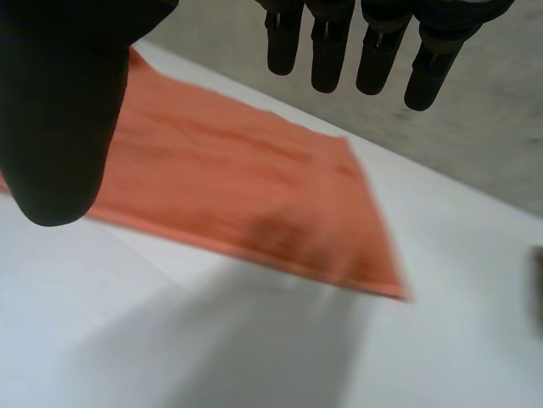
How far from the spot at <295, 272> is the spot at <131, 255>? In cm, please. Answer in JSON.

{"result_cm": 11.9}

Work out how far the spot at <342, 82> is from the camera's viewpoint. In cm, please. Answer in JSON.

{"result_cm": 64.4}

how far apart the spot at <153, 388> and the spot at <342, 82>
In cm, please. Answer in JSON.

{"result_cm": 61.1}

